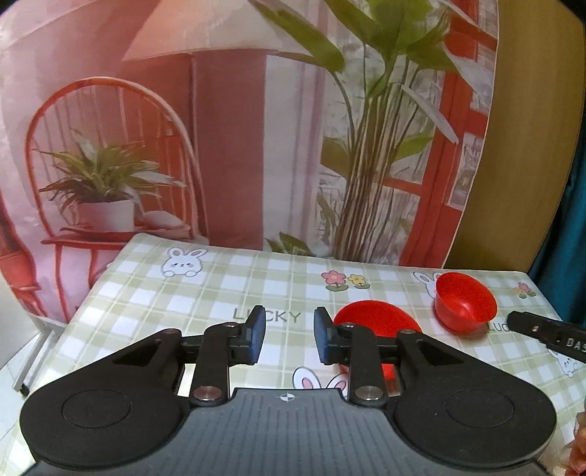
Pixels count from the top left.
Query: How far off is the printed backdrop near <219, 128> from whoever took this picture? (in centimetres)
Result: 38.8 centimetres
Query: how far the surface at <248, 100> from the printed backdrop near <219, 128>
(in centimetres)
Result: 6.3 centimetres
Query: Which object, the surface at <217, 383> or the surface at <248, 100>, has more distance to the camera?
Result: the surface at <248, 100>
